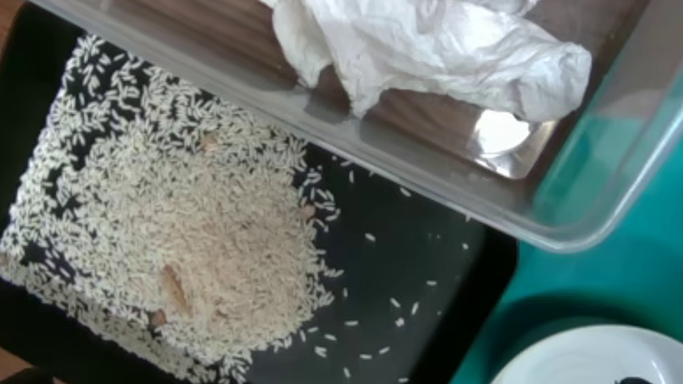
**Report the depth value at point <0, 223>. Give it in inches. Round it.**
13 inches

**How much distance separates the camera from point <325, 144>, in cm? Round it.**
22 centimetres

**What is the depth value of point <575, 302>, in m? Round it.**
0.30 metres

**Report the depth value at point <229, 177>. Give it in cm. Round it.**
32 centimetres

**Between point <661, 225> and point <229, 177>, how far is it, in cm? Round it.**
23 centimetres

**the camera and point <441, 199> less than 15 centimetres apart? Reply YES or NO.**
NO

